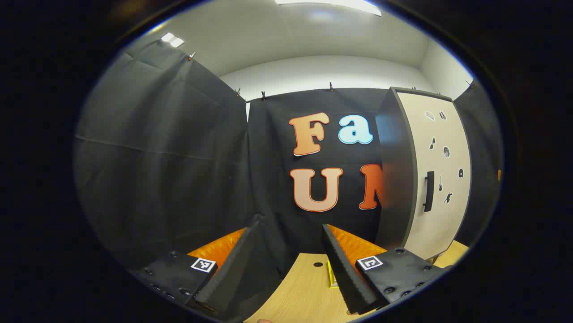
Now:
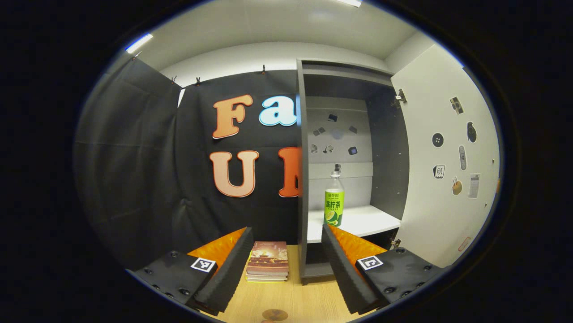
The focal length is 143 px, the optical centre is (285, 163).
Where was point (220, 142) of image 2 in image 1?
[301, 159]
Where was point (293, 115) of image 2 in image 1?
[370, 134]
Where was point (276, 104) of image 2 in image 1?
[352, 123]
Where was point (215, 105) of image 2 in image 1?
[290, 121]
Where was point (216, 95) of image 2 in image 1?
[289, 112]
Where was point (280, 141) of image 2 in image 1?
[361, 158]
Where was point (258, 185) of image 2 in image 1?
[340, 199]
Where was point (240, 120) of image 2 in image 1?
[320, 138]
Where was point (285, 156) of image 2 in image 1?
[367, 172]
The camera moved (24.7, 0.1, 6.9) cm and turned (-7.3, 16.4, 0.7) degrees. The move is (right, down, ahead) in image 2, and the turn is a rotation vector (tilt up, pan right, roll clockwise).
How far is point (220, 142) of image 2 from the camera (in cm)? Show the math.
Same point in image 1: (301, 159)
Lens distortion: too large to triangulate
Estimated depth ≈ 81.1 cm
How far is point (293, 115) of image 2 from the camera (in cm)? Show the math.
Same point in image 1: (370, 134)
Lens distortion: too large to triangulate
Estimated depth ≈ 82.4 cm
